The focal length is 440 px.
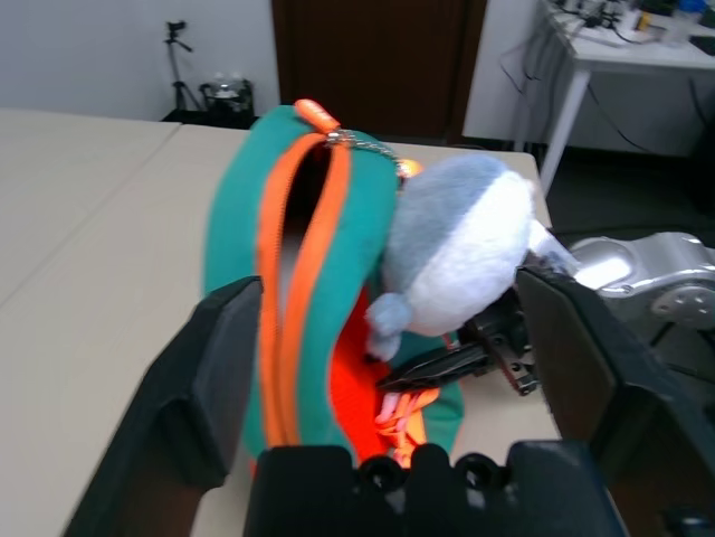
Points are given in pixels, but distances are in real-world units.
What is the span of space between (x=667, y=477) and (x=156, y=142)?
0.769 m

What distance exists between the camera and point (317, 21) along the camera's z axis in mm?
2074

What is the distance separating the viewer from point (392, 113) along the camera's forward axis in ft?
7.545

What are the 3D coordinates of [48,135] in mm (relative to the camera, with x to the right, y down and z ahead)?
(-497, -217, 700)

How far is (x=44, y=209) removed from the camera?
22.13 inches

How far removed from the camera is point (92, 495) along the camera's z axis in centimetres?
6.2

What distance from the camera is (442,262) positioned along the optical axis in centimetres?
18.9

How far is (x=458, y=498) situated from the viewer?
62 mm

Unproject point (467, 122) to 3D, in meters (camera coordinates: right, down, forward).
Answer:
(0.553, -0.755, 2.232)

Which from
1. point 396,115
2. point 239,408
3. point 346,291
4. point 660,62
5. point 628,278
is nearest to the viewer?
point 239,408

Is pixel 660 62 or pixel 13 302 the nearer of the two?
pixel 13 302

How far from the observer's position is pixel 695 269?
29.2cm

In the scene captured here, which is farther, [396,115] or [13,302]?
[396,115]

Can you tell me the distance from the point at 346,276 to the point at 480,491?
13.2 cm

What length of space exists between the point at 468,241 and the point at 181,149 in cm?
62.3

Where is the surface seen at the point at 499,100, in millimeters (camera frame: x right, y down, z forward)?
(684, -828, 2123)

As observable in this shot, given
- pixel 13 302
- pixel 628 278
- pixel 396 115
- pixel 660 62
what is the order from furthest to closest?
pixel 396 115
pixel 660 62
pixel 13 302
pixel 628 278

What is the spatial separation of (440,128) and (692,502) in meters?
2.401

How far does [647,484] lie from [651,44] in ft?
5.666

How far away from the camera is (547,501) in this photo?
0.062 m

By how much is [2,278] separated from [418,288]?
499 mm

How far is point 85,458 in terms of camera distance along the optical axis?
0.341m
